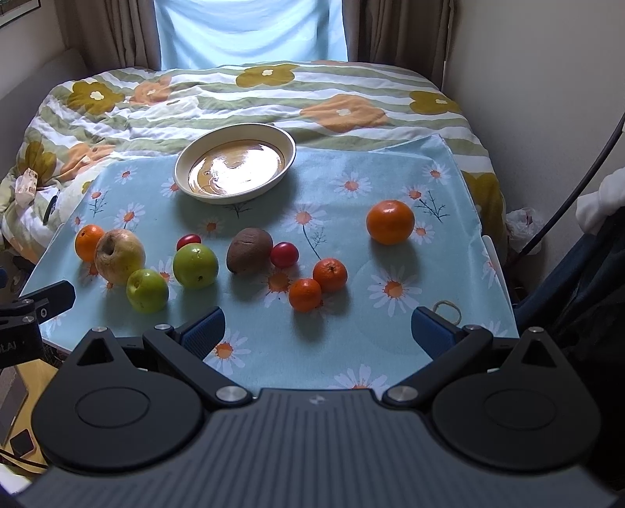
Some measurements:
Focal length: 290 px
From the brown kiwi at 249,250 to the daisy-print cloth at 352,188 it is 193 mm.
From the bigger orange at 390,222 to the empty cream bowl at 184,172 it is 333 mm.
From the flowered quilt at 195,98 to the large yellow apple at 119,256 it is 972 mm.
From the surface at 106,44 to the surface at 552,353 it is 2025 mm.
